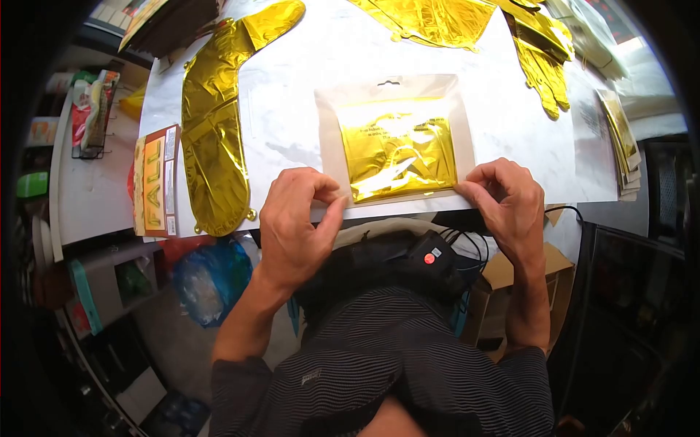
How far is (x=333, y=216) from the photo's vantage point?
24.0cm

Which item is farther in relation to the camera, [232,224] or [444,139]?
[232,224]

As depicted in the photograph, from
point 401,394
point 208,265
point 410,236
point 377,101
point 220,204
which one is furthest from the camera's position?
point 208,265

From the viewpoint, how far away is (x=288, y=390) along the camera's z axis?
0.698 feet

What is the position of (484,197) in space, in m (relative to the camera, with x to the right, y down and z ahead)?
(0.146, -0.040, 0.226)

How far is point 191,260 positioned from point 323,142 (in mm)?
835

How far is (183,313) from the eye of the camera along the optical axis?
0.736 meters

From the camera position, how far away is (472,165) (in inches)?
9.91

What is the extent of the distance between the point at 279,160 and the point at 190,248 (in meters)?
0.738

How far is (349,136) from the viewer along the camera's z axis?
252 mm

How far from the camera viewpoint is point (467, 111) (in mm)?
237

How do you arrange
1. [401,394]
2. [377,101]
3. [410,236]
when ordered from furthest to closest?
[410,236] > [377,101] > [401,394]

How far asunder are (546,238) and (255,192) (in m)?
1.062

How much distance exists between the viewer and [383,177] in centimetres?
25.8

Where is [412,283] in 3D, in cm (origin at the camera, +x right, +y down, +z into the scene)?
(10.5, 9.9, 41.8)

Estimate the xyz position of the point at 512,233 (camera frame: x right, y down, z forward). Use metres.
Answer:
(0.165, 0.001, 0.197)

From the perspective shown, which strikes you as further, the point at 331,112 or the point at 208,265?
the point at 208,265

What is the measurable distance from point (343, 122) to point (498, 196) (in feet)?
0.693

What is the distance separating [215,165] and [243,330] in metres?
0.236

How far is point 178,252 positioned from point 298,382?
0.817 meters

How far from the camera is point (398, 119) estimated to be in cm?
24.0

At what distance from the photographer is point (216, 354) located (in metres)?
0.269

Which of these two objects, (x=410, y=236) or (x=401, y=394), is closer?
(x=401, y=394)
